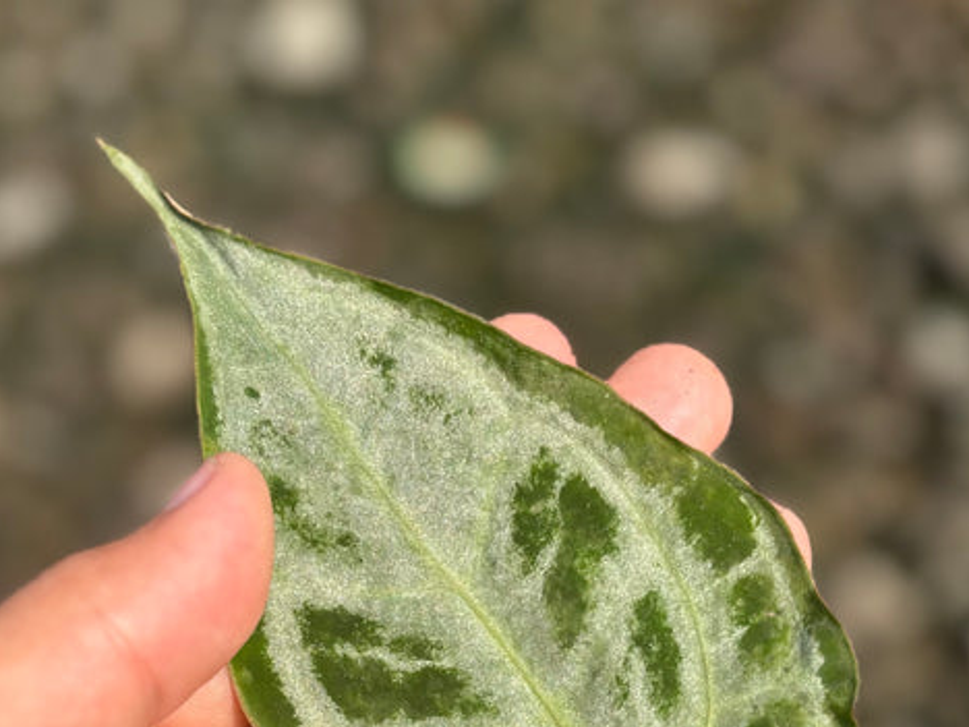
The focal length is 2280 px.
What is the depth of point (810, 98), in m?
0.717
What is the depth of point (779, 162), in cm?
71.0
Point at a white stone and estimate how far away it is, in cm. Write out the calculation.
Pixel: (680, 170)
Endpoints: (620, 175), (742, 166)
Size in the image = sqrt((742 - 620)^2 + (175 - 166)^2) = 122 px
Actual size: about 3.8 cm
Depth = focal length * actual size / size in the image = 2280 * 3.8 / 122 = 71.0 cm
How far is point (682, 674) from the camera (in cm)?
43.5
